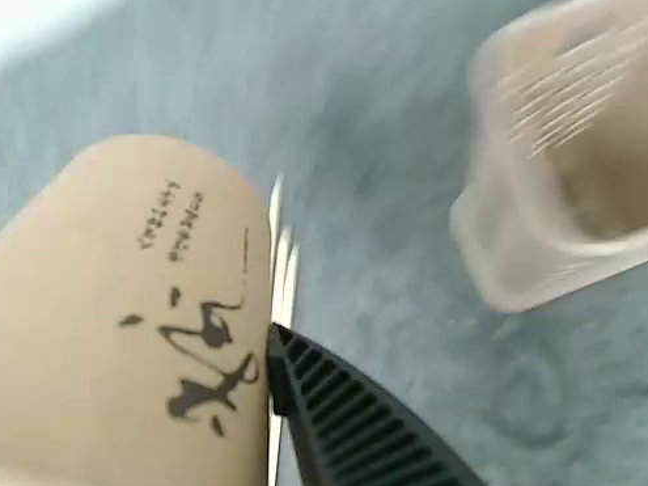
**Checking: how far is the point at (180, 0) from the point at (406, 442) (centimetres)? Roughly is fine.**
Around 36 centimetres

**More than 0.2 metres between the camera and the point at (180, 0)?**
Yes

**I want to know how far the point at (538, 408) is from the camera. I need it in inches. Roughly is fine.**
Around 12 inches

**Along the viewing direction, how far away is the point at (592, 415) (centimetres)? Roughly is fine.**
Around 30 centimetres

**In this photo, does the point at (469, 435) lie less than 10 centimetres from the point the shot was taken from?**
No

